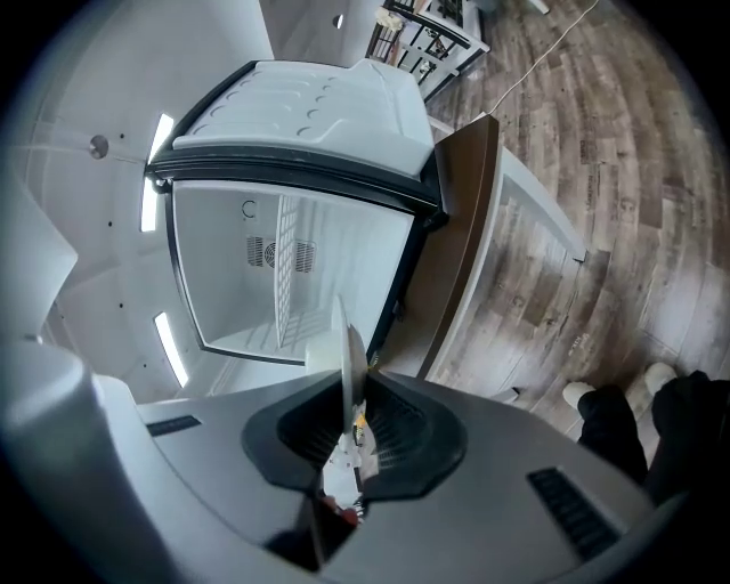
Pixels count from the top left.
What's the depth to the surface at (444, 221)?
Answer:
259 mm
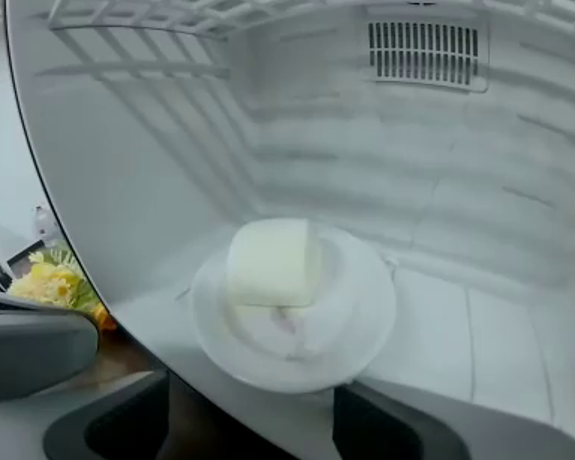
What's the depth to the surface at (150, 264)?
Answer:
170 mm
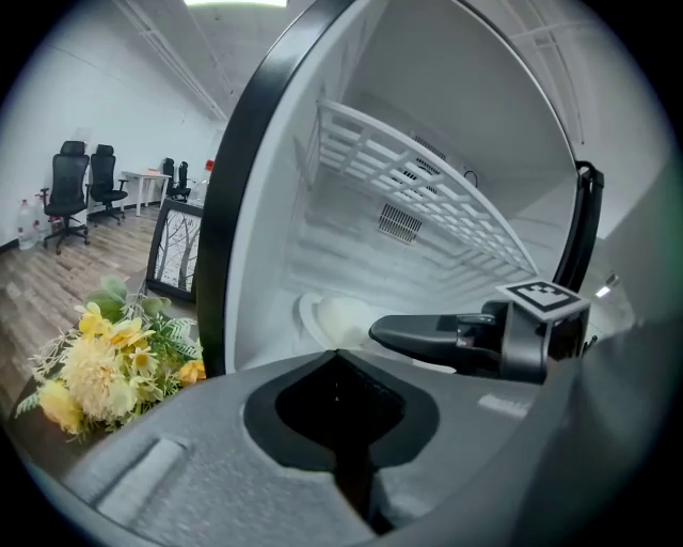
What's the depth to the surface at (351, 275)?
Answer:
318 mm
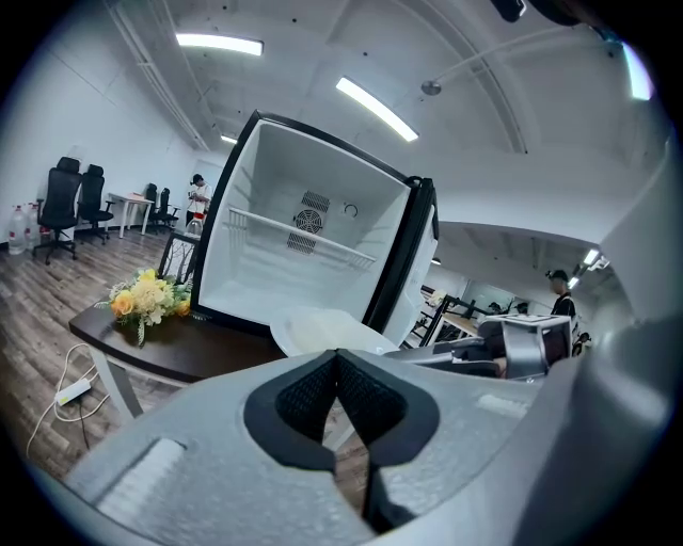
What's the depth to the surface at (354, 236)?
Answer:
554 mm
